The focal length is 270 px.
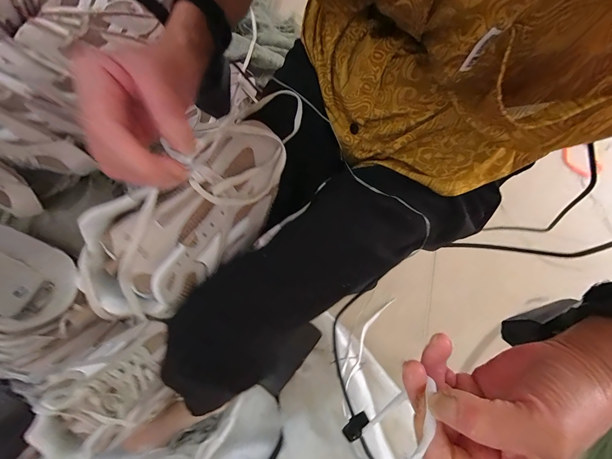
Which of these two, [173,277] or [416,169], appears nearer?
[173,277]

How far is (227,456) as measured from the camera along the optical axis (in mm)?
519

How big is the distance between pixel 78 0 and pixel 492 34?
579mm

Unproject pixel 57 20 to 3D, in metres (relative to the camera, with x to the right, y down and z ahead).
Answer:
(-0.375, -0.315, 0.412)

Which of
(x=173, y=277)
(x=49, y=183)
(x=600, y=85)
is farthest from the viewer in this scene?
(x=49, y=183)

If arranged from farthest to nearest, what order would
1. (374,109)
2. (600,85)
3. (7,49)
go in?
1. (7,49)
2. (374,109)
3. (600,85)

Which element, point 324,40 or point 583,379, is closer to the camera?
point 583,379

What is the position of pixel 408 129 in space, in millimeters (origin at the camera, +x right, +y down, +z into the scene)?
(107, -104, 284)

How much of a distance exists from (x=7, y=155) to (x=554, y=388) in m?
0.680

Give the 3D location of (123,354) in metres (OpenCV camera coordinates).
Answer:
(-0.287, 0.197, 0.430)

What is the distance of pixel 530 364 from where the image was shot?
165 mm

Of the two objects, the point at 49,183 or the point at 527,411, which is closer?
the point at 527,411

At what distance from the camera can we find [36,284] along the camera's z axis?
55.2 cm

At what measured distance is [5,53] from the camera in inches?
15.85

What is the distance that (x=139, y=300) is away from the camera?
0.878ft

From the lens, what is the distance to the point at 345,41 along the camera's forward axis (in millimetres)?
297

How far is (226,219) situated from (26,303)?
55.2 centimetres

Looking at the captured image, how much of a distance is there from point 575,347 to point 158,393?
527mm

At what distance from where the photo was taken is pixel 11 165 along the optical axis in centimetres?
44.4

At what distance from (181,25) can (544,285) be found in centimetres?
83.3

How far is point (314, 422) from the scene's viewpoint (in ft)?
1.662

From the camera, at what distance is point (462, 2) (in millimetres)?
166

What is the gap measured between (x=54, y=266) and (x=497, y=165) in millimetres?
801
